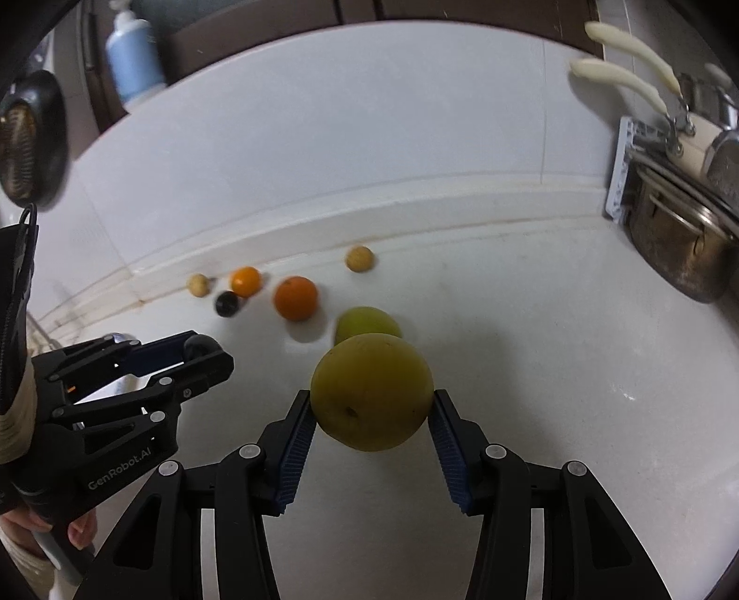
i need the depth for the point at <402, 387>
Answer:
The depth of the point at <402, 387> is 3.7 inches.
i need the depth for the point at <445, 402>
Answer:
The depth of the point at <445, 402> is 4.0 inches.
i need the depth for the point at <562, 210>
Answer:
The depth of the point at <562, 210> is 12.5 inches.
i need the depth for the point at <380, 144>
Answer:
The depth of the point at <380, 144> is 10.6 inches.
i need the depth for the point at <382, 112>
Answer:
The depth of the point at <382, 112> is 9.6 inches.
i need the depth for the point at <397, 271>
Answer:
The depth of the point at <397, 271> is 11.2 inches.
